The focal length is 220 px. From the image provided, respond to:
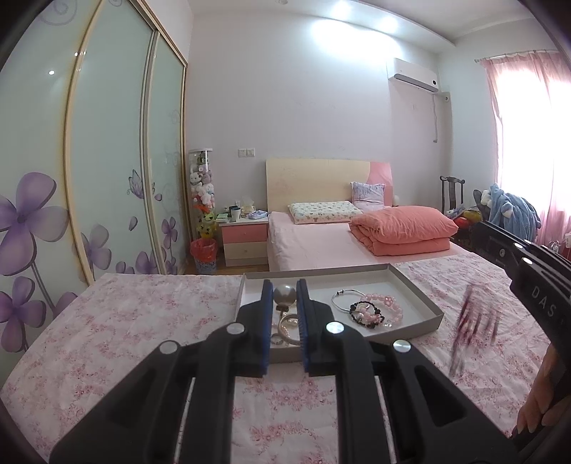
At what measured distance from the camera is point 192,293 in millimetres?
413

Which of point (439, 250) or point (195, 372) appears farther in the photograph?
point (439, 250)

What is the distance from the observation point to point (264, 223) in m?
2.033

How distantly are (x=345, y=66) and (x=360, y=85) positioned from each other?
30.8 centimetres

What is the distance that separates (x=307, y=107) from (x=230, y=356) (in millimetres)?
2502

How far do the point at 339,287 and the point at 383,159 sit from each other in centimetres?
243.9

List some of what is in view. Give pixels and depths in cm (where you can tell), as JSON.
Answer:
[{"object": "thin silver bangle", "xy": [344, 302]}, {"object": "pink flowered cloth", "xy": [143, 321], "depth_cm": 31.0}, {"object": "large pearl knob", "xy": [284, 295], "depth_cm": 12.0}, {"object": "shallow grey tray", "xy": [410, 303], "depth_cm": 35.5}]

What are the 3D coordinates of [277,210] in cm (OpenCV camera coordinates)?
(-7.5, -23.7, 230.3)

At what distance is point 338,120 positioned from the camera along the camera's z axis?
2188 millimetres

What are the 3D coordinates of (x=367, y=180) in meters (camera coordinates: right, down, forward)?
(0.939, -0.604, 2.338)

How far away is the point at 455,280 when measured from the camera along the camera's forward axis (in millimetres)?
409

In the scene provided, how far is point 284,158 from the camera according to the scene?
2201 mm

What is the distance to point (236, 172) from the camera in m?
2.226

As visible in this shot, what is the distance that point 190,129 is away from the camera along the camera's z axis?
6.616 feet

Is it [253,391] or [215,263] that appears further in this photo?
[215,263]

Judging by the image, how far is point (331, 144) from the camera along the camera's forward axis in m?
2.259

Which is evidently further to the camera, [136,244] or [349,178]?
[349,178]

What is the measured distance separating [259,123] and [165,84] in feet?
3.519
